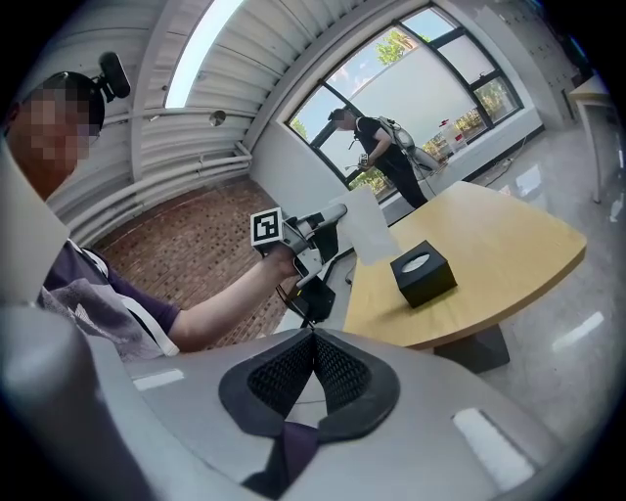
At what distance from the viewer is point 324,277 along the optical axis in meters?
2.670

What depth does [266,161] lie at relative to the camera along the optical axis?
2.363 m

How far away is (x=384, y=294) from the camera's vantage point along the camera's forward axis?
0.404 meters

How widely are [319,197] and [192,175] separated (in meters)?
1.951

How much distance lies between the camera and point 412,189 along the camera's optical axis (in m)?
1.246

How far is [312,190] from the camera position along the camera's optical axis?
2439 mm

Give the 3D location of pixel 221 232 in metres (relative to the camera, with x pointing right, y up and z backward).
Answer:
(-1.221, 0.265, -1.765)

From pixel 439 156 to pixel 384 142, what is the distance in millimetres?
1469

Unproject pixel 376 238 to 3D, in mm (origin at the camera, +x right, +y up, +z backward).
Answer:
(132, 30, -299)

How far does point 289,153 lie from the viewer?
86.10 inches

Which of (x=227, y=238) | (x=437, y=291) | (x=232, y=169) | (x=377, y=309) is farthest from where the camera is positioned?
(x=232, y=169)

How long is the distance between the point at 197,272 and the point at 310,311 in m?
1.407

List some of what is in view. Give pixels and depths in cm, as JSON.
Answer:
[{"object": "sheet", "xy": [369, 231], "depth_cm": 29.8}, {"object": "box", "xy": [423, 274], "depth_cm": 25.6}]

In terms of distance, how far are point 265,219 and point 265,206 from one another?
8.212ft

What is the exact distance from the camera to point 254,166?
8.111 ft

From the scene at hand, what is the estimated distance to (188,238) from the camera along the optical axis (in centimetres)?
142.9

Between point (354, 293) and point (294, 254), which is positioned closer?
point (294, 254)
